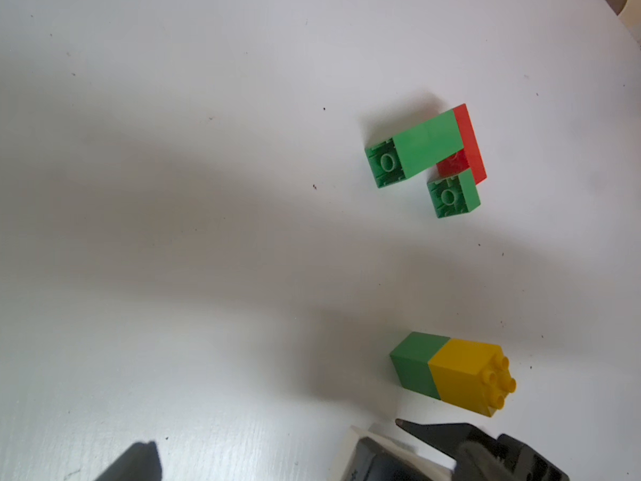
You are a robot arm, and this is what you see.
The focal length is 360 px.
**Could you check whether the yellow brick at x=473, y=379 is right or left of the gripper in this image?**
right

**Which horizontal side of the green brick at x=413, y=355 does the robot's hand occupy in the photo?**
left

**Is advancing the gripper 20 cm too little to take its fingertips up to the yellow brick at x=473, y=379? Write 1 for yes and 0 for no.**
0

